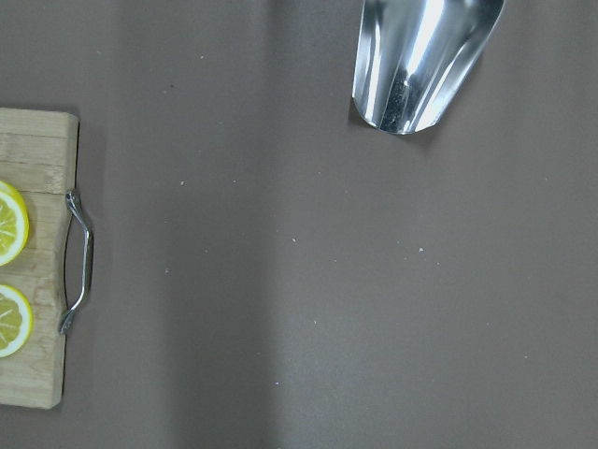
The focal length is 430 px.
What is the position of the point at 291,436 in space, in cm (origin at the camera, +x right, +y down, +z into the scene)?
(-0.7, 17.7, 35.8)

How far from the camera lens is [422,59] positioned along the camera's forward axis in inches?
12.70

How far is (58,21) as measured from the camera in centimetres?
35.5

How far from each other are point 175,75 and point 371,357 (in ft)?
0.92

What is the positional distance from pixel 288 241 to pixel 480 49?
0.678ft

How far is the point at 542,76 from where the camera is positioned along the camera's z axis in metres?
0.34

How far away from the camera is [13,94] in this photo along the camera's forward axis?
358 millimetres

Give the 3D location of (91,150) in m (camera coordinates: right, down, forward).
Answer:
(-0.173, -0.060, 0.357)

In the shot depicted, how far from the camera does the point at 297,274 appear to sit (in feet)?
1.16

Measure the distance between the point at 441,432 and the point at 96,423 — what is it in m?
0.29

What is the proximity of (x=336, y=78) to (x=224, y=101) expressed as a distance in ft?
0.30

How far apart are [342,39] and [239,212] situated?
0.16 metres

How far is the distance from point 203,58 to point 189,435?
12.29 inches

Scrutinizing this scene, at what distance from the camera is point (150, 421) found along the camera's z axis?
0.36 metres

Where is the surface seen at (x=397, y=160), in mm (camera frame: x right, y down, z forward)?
(79, -51, 349)

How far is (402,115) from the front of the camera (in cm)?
33.5

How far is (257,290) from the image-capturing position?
1.167 ft

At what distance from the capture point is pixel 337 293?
1.159ft
